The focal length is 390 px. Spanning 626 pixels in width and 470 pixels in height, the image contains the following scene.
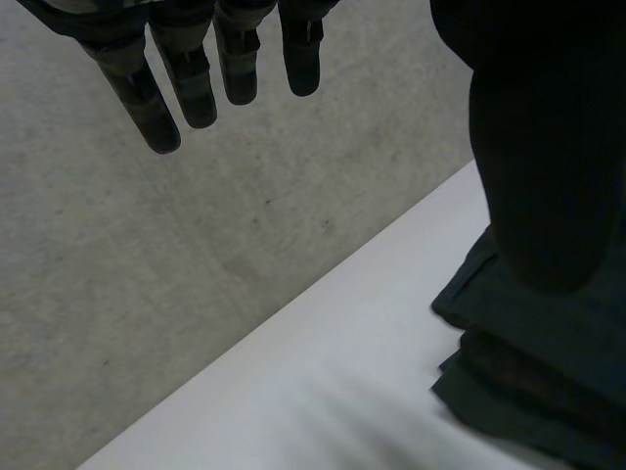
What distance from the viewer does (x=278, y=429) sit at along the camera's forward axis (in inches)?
14.09

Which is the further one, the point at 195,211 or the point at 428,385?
the point at 195,211

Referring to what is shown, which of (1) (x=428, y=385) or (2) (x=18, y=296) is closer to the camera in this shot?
(1) (x=428, y=385)

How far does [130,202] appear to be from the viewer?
58.2 cm

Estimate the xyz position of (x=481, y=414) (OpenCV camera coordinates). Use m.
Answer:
(0.104, 0.109, 0.235)

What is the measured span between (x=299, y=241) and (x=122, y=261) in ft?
0.948

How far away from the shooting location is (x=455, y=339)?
1.092ft

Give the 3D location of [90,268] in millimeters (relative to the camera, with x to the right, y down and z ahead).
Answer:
(-327, 45, 558)

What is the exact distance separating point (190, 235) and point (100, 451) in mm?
339

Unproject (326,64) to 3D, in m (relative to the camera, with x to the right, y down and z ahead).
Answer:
(0.023, -0.329, 0.722)

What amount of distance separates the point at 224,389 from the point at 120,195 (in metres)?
0.324

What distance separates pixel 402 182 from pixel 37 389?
701 millimetres

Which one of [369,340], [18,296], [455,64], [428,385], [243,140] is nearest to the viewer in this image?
[428,385]

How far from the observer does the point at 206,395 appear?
0.518 meters

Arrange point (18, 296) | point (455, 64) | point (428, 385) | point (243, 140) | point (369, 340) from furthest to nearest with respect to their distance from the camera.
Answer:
point (455, 64), point (243, 140), point (18, 296), point (369, 340), point (428, 385)

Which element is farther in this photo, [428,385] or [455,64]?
[455,64]

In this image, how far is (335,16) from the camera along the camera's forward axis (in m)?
0.734

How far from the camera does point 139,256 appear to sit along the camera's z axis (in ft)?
1.921

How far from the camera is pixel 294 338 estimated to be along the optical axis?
0.523m

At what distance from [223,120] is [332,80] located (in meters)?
0.228

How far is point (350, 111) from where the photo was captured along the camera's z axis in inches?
29.20

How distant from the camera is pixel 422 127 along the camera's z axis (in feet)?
2.660

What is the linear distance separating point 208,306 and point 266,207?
194 millimetres
